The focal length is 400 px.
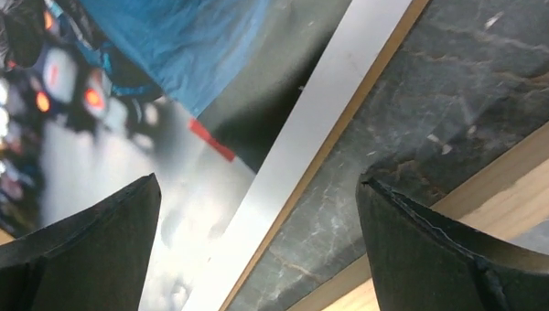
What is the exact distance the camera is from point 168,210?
7.55 inches

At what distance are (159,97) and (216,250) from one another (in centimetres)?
7.7

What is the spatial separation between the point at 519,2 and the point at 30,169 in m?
0.236

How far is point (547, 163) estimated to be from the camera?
0.383 ft

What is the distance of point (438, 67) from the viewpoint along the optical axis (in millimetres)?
129

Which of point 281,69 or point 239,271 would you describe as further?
point 239,271

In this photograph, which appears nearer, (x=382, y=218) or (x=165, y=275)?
(x=382, y=218)

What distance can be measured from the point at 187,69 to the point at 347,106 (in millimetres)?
65

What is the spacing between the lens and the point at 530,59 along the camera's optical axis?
12.0 centimetres

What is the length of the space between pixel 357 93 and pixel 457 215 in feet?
0.174

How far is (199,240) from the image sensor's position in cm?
19.2

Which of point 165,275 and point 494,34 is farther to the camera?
point 165,275

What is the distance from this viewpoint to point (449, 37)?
124 millimetres

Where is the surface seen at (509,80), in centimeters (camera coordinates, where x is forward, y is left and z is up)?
(12.4, -7.3, 2.4)

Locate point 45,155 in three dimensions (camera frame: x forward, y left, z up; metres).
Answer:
(0.206, 0.122, 0.000)

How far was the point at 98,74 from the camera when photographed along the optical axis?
0.173 meters

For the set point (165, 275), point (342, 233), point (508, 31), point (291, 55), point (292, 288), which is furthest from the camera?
point (165, 275)

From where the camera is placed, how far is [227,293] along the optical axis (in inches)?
7.87

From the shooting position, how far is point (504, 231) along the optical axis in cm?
13.0

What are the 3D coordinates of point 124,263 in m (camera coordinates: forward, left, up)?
(0.111, 0.042, -0.030)

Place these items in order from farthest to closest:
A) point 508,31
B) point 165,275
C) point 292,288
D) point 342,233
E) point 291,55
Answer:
point 165,275
point 292,288
point 342,233
point 291,55
point 508,31

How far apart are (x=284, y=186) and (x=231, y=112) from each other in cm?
3.7

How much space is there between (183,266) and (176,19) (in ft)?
0.399
